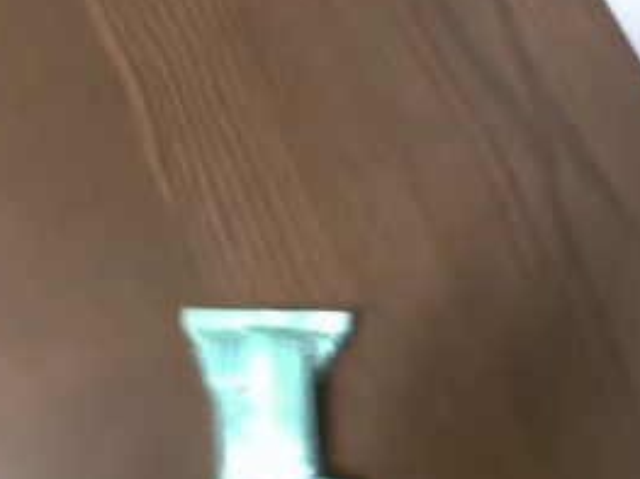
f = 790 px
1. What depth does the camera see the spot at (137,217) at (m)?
Roughly 0.450 metres
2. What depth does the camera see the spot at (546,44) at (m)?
Roughly 0.564 metres
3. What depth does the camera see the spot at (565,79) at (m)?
Roughly 0.559 metres
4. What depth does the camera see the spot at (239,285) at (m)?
Roughly 0.453 metres
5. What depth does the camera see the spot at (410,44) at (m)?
Roughly 0.535 metres
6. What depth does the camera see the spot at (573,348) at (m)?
Roughly 0.494 metres
